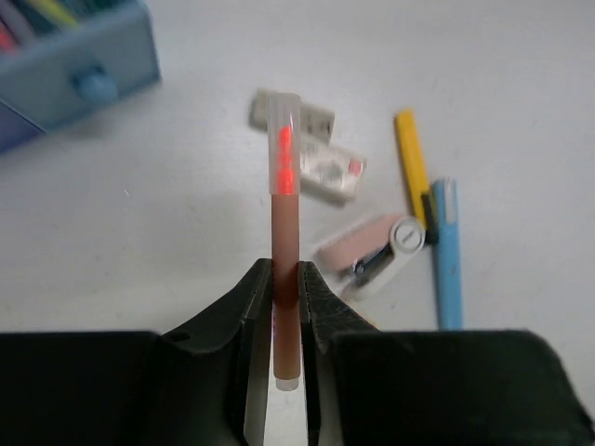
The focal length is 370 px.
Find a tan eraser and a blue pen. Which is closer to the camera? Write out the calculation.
Tan eraser: at (339, 255), depth ≈ 23.1 cm
Blue pen: at (444, 188), depth ≈ 26.7 cm
Compare the depths: 23.1 < 26.7
Closer to the camera: tan eraser
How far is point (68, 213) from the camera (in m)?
0.208
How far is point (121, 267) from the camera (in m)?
0.215
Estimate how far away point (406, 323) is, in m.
0.267
